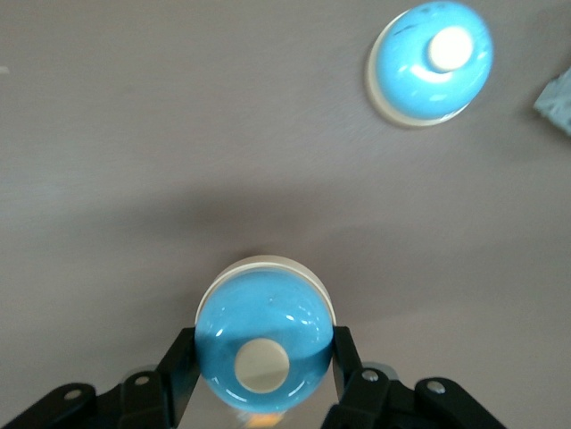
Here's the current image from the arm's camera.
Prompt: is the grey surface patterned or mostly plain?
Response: mostly plain

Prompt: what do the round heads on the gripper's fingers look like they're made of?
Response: metal, like screws

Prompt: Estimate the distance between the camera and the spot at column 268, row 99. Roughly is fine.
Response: ~0.21 meters

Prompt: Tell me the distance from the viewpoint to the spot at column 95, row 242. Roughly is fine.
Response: ~0.23 meters

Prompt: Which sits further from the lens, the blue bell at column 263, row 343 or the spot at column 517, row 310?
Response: the spot at column 517, row 310

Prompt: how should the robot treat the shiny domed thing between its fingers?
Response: grip it gently by its sides

